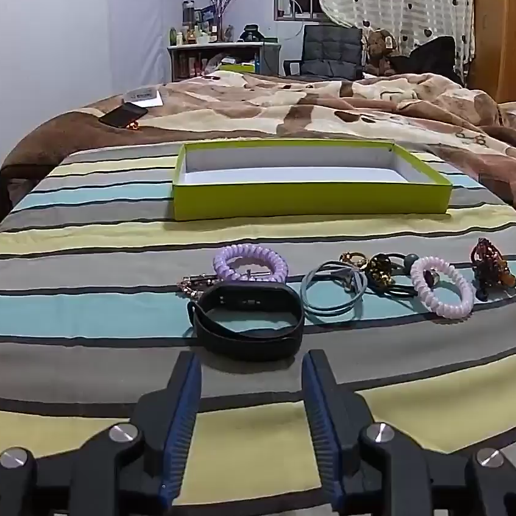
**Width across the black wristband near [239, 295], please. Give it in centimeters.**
6.6 cm

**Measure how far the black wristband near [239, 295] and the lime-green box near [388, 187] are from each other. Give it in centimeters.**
19.7 cm

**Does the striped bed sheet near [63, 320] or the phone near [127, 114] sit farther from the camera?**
the phone

